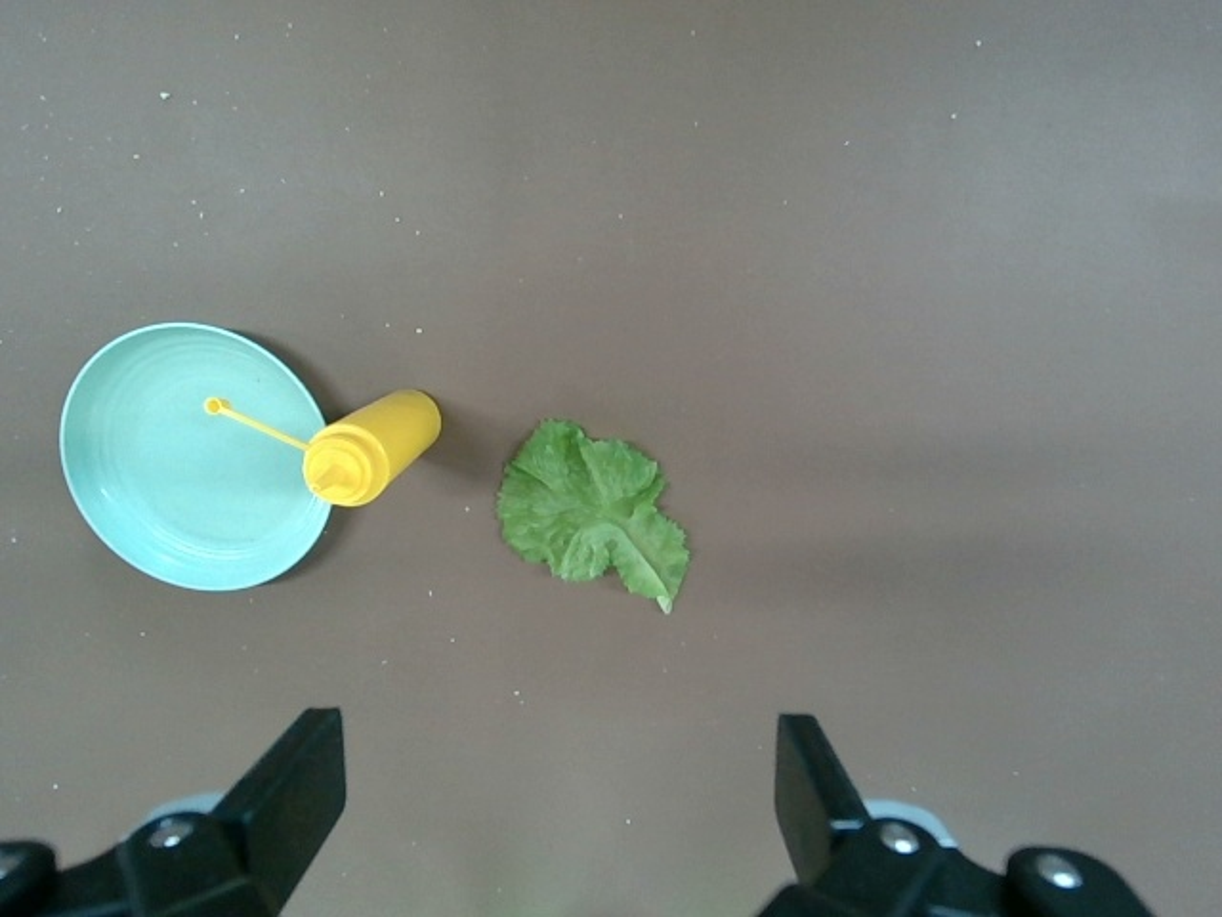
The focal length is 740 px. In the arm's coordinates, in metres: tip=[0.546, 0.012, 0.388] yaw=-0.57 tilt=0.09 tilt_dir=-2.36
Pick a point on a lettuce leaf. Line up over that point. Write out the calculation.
Lettuce leaf: at (594, 512)
Spot straight below the gripper: (606, 435)
Error right in the image ~ -0.009 m
Error up in the image ~ -0.057 m
Image right, in the arm's axes = (cos(yaw), sin(yaw)) = (cos(-0.57), sin(-0.57)) = (0.842, -0.540)
Image up, in the arm's axes = (-sin(yaw), cos(yaw)) = (0.540, 0.842)
Move = error right * image right + error up * image up = -0.009 * (0.842, -0.540) + (-0.057) * (0.540, 0.842) = (-0.038, -0.043) m
Target = tip + move = (0.546, 0.012) + (-0.038, -0.043) = (0.508, -0.031) m
Distance to move = sqrt((-0.038)**2 + (-0.043)**2) = 0.057 m
Lined up already (within 0.02 m)? 0.057 >= 0.02, so no
